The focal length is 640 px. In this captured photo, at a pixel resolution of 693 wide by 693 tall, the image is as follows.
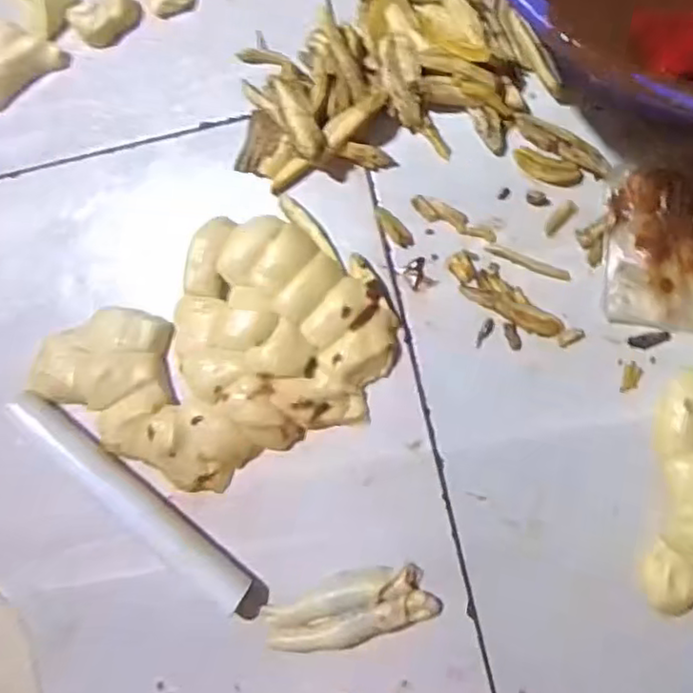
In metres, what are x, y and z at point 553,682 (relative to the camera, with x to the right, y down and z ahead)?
(0.143, 0.224, 0.455)

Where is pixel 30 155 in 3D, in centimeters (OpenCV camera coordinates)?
(-25.0, -15.7, 55.2)

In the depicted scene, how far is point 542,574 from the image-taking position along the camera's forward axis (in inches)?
18.18

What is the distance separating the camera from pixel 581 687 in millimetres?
454

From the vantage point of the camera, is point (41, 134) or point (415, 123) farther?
point (41, 134)

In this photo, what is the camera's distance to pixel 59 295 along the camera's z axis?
1.770 ft

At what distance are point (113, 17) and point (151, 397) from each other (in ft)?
1.016

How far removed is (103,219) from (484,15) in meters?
0.339

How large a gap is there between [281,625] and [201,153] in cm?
35.0

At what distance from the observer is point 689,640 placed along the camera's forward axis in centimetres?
43.8

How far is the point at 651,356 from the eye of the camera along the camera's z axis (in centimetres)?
44.7

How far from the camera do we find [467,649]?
462 millimetres

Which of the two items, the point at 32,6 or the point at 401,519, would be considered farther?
the point at 32,6

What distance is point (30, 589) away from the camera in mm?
517

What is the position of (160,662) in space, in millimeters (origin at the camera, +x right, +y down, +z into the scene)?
(-117, 205, 490)

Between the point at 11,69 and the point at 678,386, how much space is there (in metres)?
0.573

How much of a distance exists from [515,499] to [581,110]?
0.972 feet

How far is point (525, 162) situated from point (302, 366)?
8.86 inches

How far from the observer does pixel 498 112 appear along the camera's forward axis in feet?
1.507

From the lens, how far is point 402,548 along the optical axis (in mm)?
475
